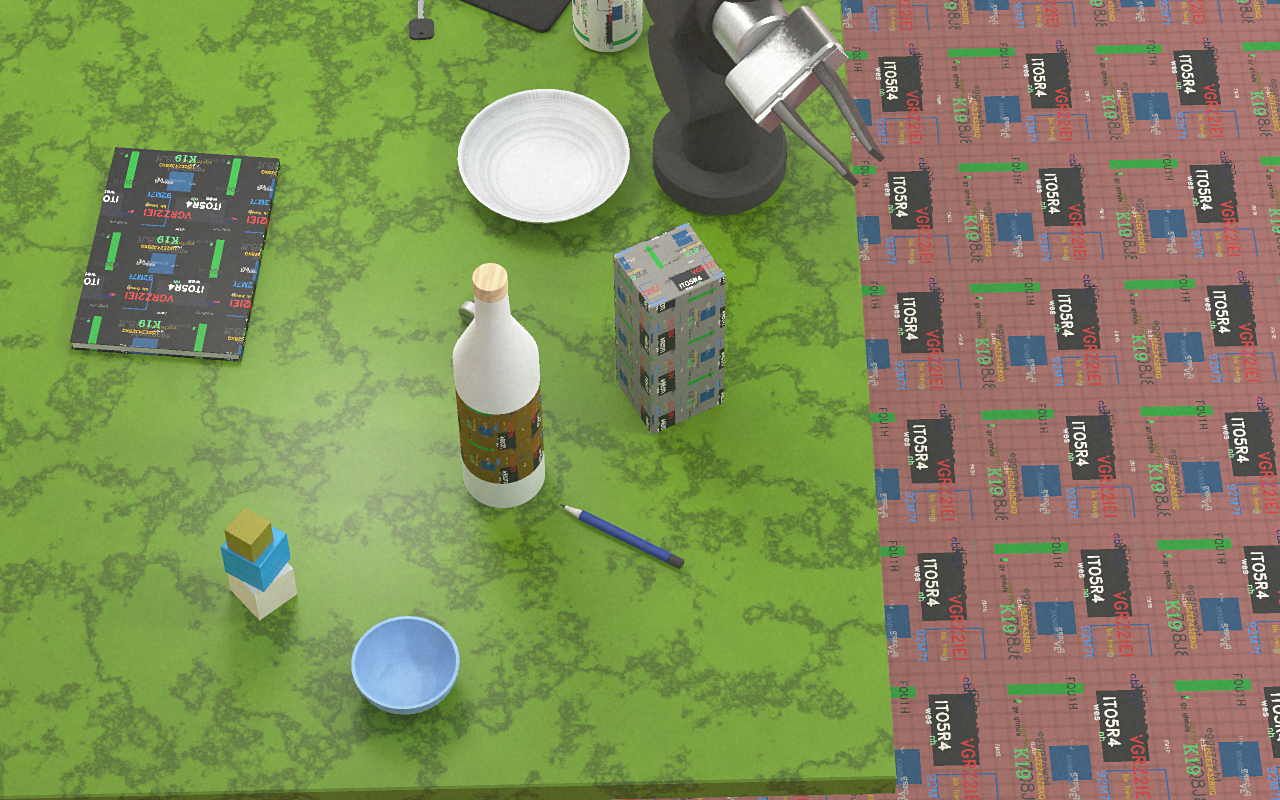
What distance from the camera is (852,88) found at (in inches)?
181.20

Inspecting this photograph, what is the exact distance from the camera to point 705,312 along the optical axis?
3179mm

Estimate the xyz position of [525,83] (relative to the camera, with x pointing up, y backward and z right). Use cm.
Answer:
(31.8, -354.0, -11.5)

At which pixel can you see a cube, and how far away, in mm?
[249, 535], 3094 mm

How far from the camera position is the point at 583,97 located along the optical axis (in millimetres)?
3484

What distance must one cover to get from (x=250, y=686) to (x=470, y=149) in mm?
622

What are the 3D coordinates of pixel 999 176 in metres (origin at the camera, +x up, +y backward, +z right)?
(0.286, -4.515, 0.460)

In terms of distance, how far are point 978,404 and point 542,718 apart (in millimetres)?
1323

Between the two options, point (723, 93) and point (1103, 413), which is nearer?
point (723, 93)

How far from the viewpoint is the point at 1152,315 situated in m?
4.38

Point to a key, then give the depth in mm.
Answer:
(421, 25), 3581 mm

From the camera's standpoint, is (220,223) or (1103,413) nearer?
(220,223)

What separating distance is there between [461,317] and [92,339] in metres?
0.35

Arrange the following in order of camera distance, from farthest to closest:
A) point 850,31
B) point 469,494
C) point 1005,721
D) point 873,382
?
point 850,31 > point 873,382 > point 1005,721 > point 469,494

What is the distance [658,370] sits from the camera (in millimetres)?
3212

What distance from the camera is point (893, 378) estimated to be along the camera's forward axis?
4.33 meters

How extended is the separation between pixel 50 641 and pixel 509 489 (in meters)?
0.43

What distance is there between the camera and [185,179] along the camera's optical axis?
136.11 inches

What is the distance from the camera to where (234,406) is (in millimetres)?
3314
